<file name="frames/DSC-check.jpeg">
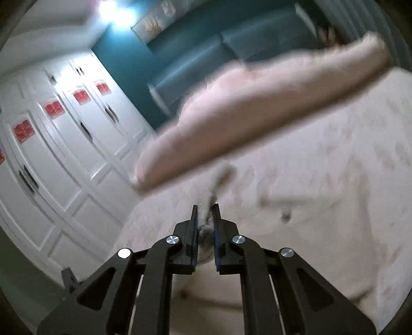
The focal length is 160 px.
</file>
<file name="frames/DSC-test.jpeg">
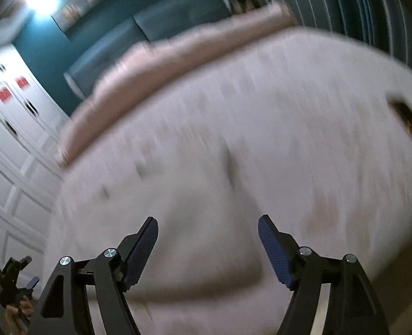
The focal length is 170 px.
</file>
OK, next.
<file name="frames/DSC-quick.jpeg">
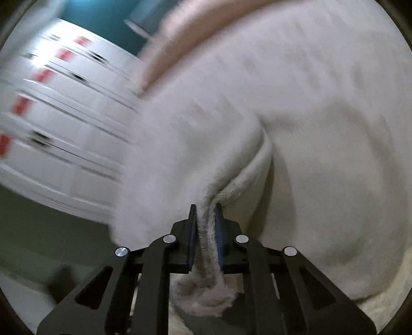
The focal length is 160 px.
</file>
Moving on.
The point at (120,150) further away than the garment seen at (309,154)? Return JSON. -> {"value": true}
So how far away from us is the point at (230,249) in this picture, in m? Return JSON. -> {"value_m": 0.077}
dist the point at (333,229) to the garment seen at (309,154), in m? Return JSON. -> {"value_m": 0.108}
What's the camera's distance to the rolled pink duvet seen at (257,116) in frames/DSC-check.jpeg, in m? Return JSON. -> {"value_m": 0.596}
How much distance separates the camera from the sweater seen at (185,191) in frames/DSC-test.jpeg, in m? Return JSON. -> {"value_m": 0.330}
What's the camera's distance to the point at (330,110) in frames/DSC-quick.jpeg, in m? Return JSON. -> {"value_m": 0.178}
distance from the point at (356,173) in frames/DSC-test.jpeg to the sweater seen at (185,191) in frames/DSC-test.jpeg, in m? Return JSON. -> {"value_m": 0.312}
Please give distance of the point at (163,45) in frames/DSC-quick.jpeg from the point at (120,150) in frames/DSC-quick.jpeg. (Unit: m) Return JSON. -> {"value_m": 1.011}
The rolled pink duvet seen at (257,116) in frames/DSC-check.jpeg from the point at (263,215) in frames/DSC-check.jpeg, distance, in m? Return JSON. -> {"value_m": 0.422}
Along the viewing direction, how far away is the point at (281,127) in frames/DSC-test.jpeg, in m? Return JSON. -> {"value_m": 0.325}
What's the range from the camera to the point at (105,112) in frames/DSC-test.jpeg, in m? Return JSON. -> {"value_m": 0.781}
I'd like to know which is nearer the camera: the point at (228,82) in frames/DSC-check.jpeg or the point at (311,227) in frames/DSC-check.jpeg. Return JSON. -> {"value": "point at (311,227) in frames/DSC-check.jpeg"}
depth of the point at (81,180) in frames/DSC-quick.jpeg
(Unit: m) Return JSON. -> {"value_m": 0.993}
